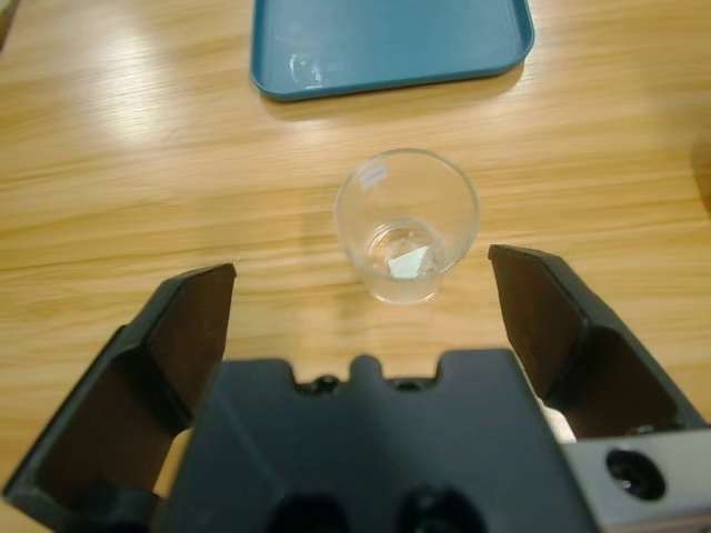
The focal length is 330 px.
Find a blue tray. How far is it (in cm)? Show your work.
Position in the image: (317, 49)
Edge pixels: (252, 49), (529, 49)
Size in the image = 529 - 252 = 277 px
Actual size ~ 23.7 cm
Distance from the camera = focal length * actual size / size in the image = 330 * 23.7 / 277 = 28.2 cm
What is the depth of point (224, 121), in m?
0.291
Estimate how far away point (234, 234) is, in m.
0.265
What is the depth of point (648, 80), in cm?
25.1
